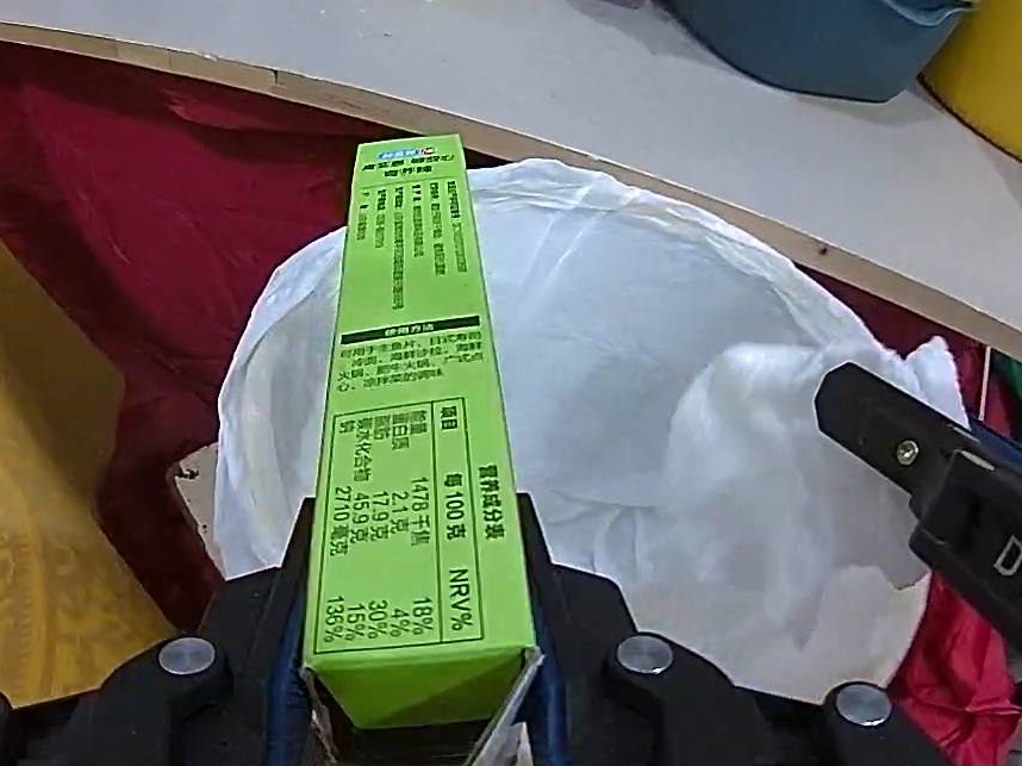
**Give me the range from the camera to the long green box located at (x=412, y=411).**
11.1 centimeters.

**What's the minimum gripper opening that fits around the long green box located at (x=412, y=411)?**
2.8 centimeters.

